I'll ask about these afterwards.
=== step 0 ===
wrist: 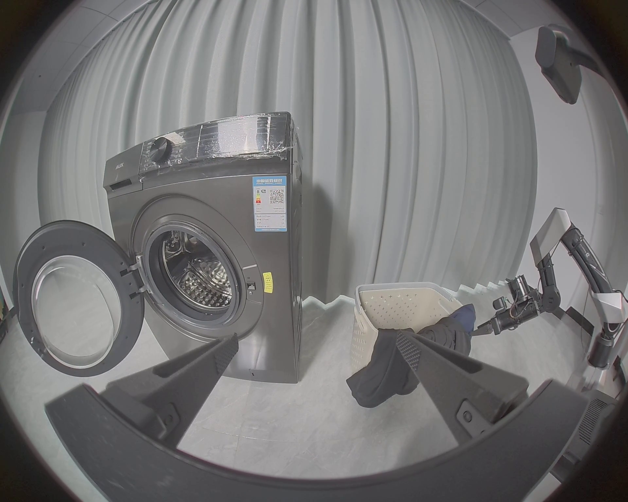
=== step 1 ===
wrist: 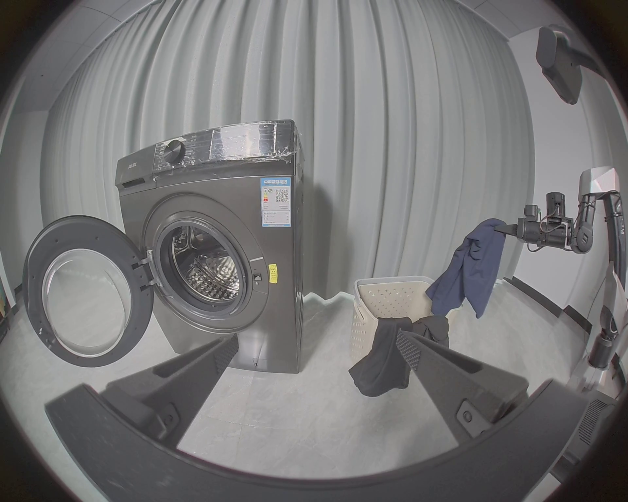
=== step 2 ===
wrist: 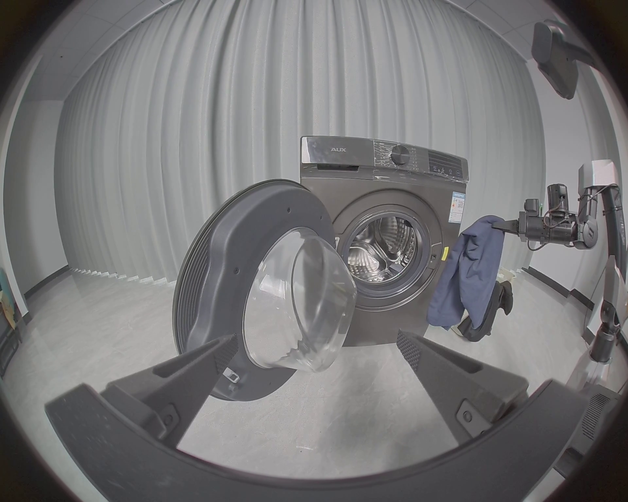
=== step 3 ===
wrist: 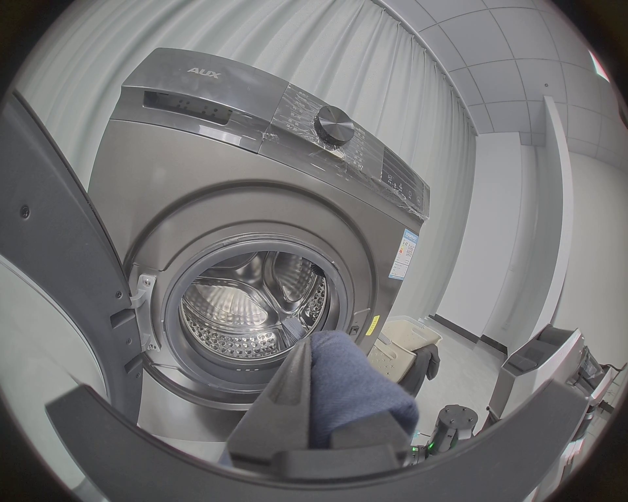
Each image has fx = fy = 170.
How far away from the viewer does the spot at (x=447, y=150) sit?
123 centimeters
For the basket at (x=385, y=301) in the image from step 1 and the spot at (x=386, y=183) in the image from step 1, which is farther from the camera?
the spot at (x=386, y=183) in the image from step 1
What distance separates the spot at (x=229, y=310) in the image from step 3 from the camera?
51 centimeters
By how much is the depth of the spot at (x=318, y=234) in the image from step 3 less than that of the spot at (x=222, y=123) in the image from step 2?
54 centimeters
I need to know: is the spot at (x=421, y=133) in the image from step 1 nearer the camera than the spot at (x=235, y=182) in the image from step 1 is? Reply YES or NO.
NO
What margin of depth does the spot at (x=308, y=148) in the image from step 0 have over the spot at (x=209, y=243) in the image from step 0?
43 centimeters
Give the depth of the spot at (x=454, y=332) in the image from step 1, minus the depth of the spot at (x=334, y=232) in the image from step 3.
49 centimeters
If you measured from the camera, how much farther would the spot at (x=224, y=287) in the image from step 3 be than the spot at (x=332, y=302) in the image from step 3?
17 centimeters
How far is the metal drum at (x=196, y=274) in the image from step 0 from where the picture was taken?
68 centimeters
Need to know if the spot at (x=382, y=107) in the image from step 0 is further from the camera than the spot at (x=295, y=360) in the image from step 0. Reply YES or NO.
YES
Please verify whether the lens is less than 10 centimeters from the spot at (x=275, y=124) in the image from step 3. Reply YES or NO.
NO
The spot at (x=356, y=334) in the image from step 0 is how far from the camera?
59 centimeters
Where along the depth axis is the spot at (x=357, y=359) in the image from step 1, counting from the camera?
60 centimeters
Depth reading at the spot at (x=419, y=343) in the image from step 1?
7 centimeters
